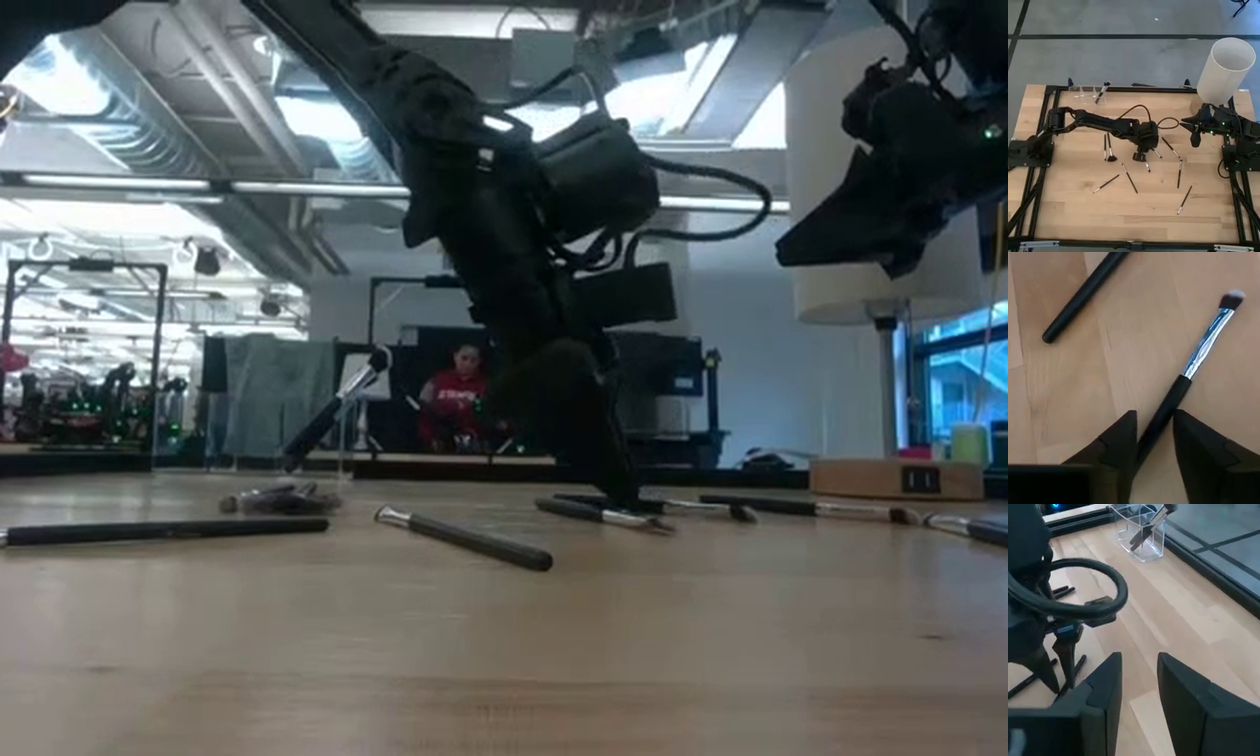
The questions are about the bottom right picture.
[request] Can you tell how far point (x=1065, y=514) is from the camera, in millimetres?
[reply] 706 millimetres from the camera.
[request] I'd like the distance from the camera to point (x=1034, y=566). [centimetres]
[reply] Looks like 17.4 centimetres.
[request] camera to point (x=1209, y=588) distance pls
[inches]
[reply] I'd say 16.8 inches.
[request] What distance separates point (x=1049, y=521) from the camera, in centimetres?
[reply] 66.8 centimetres or so.
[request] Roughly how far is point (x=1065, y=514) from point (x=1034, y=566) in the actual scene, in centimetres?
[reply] Just about 63.4 centimetres.
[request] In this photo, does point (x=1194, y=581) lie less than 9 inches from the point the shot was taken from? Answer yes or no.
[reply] No.
